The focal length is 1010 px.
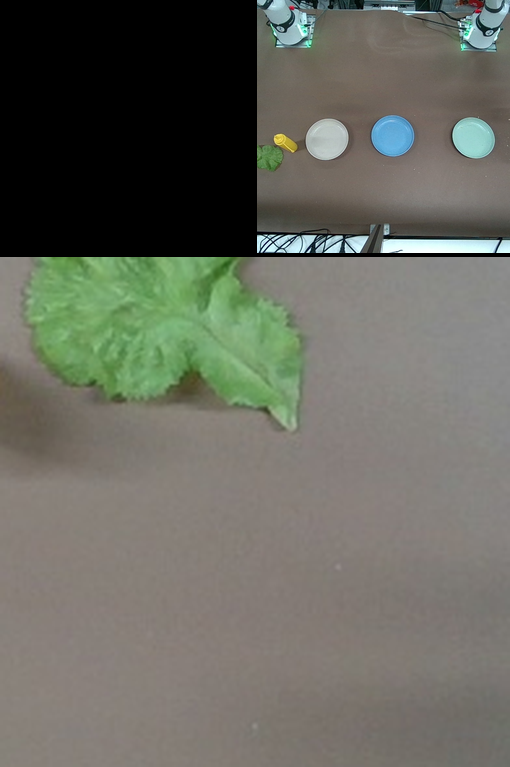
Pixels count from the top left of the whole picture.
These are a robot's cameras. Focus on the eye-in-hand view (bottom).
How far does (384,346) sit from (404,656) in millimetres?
179

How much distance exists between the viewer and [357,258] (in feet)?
1.85

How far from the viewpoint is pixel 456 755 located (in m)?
0.61

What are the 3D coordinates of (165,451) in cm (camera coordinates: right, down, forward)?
(-5.2, -3.5, 56.7)

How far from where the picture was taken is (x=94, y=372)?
54.6 cm

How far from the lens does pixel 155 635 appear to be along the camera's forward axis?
583mm

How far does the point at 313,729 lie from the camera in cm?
60.3

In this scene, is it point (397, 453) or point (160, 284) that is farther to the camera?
point (397, 453)

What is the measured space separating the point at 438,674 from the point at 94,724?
202 mm

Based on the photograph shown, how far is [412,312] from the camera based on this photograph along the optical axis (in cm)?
57.1

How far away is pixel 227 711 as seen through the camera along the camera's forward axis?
0.59 meters

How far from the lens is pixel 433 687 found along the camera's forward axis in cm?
60.7

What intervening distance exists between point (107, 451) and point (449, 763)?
0.27 m

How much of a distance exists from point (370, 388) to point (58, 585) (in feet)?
0.69

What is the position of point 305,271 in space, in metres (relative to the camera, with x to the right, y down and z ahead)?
(0.027, -0.133, 0.561)

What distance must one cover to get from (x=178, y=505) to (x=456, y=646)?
18.1cm

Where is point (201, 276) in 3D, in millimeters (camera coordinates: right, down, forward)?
(-30, -127, 540)

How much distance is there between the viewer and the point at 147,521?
0.57 m

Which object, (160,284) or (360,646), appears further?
(360,646)

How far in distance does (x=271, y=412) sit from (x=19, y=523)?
0.512 ft
